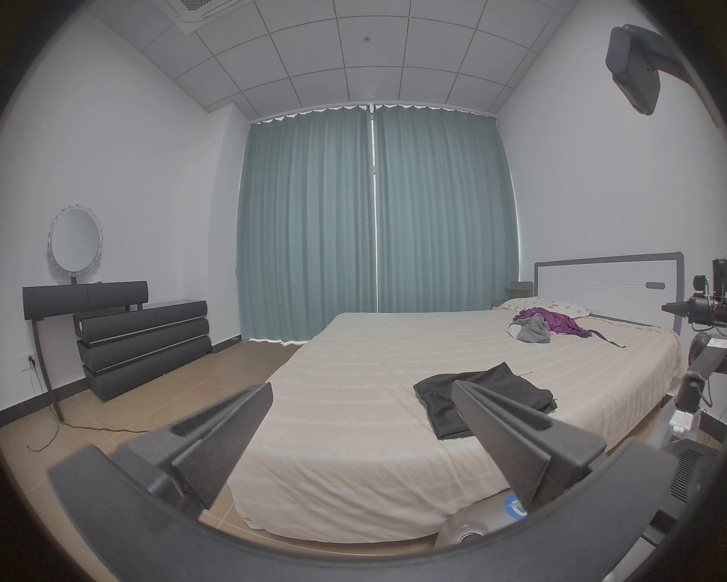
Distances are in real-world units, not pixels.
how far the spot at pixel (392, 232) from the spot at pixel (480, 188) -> 117cm
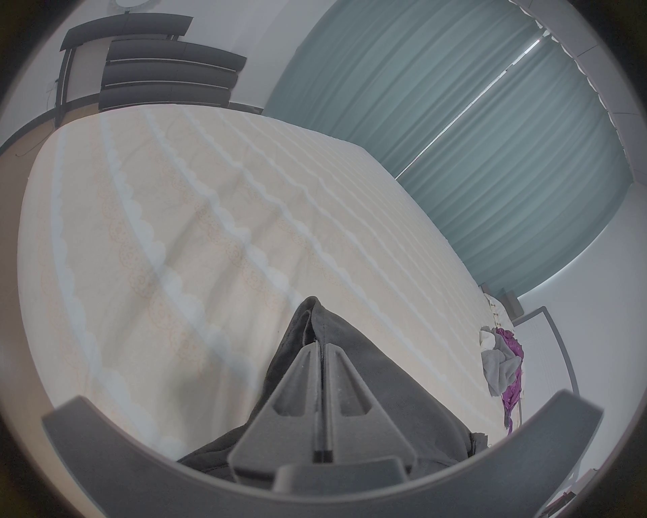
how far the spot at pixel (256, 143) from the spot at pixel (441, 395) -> 55cm
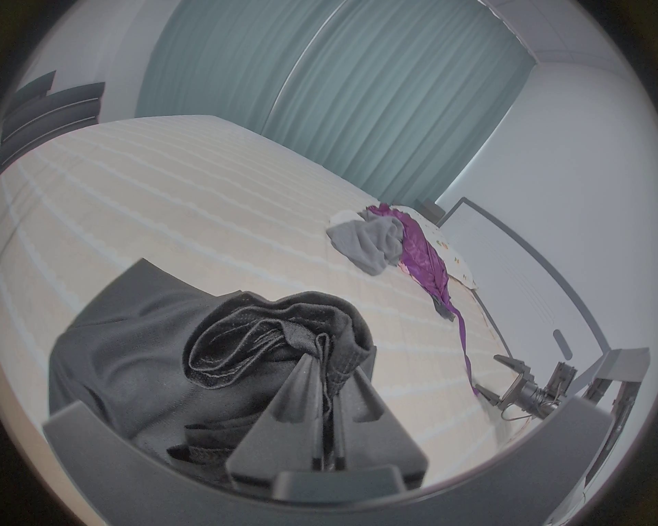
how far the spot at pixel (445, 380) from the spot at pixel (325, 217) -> 50cm
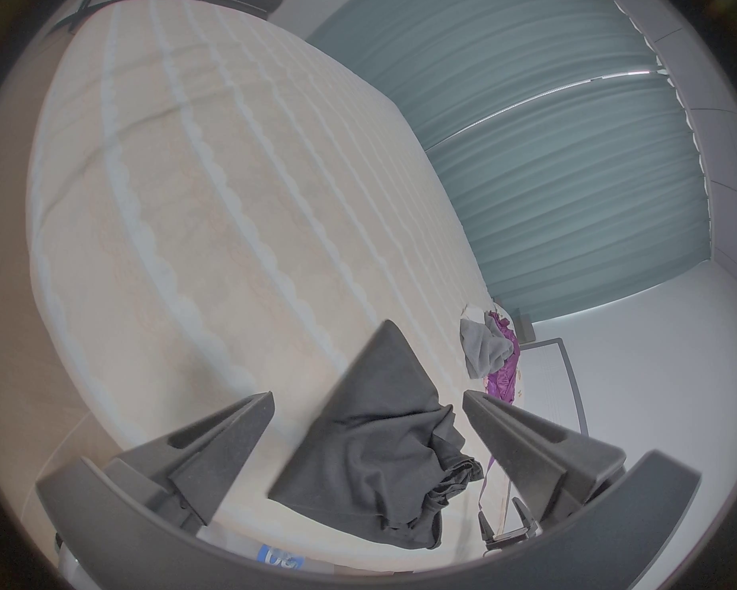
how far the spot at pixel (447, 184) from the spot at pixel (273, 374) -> 166cm
